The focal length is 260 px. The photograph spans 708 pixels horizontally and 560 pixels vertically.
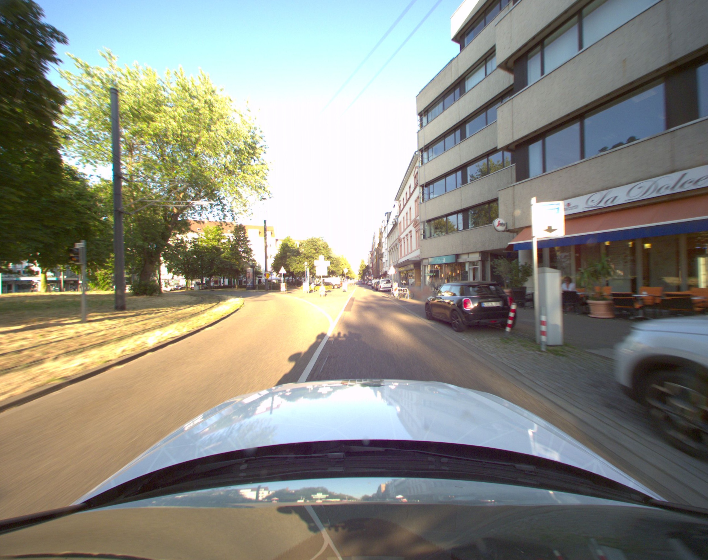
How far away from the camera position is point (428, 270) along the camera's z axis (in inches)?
1139

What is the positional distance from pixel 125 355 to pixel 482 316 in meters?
8.43

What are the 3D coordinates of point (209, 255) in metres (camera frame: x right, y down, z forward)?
(-30.06, -4.56, 53.09)

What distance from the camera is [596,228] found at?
8705 millimetres

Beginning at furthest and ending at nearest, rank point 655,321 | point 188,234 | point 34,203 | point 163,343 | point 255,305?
point 188,234
point 255,305
point 34,203
point 163,343
point 655,321

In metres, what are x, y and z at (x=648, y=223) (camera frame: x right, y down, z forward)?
(8.22, -1.54, 7.53)

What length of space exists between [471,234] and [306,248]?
101 ft

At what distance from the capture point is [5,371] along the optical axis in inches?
197

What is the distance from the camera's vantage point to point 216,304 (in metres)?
20.2

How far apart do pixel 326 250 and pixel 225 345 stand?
168 feet

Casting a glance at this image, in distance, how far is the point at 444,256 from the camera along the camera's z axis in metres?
25.5

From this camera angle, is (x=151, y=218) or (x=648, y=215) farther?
(x=151, y=218)

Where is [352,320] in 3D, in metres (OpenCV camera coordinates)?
(-0.25, 1.62, 10.40)

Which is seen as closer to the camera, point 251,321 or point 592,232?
point 592,232

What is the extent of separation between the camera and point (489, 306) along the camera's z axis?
7293mm

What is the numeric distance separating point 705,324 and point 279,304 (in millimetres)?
18250

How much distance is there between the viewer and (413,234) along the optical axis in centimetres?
3423

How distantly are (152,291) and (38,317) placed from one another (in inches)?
584

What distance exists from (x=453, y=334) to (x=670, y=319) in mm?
4820

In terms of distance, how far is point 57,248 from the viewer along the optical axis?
2115 cm

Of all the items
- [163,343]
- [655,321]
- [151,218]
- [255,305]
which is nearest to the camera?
[655,321]

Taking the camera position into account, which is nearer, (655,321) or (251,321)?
(655,321)

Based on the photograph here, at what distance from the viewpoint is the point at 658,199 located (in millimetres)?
7983
